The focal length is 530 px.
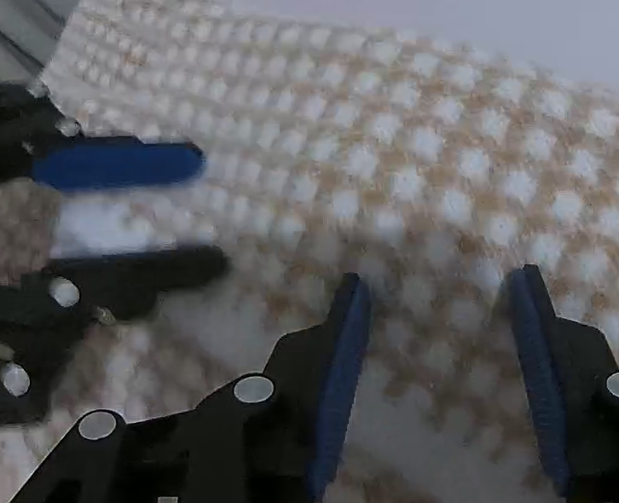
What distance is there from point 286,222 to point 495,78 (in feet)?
0.238

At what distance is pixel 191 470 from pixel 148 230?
130 millimetres

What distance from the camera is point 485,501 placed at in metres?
0.110

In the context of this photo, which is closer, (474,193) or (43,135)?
(474,193)

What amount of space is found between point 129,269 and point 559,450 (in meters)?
0.118

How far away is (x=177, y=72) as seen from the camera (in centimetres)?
20.5

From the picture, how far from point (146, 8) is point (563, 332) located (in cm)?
24.1

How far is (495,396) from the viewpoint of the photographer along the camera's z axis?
11.6 centimetres

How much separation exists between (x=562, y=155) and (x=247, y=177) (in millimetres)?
96

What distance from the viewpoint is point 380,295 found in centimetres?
13.4

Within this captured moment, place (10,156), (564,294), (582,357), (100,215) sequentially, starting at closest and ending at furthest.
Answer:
(582,357), (564,294), (10,156), (100,215)

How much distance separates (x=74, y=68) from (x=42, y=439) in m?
0.177

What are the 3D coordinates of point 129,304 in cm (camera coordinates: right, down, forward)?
(-5.2, 1.6, 14.3)

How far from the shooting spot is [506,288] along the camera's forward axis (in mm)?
119

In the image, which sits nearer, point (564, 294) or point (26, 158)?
point (564, 294)

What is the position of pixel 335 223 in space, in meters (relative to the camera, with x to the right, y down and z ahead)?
(0.007, -0.008, 0.144)

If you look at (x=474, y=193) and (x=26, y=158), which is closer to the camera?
(x=474, y=193)

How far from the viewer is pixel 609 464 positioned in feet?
0.198

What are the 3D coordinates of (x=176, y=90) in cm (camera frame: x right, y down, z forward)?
(-5.5, -6.1, 20.1)

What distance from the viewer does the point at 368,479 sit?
125 millimetres

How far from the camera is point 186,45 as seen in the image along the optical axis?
0.684ft

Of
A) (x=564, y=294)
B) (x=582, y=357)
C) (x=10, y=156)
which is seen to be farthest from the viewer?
(x=10, y=156)

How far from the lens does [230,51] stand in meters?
0.190
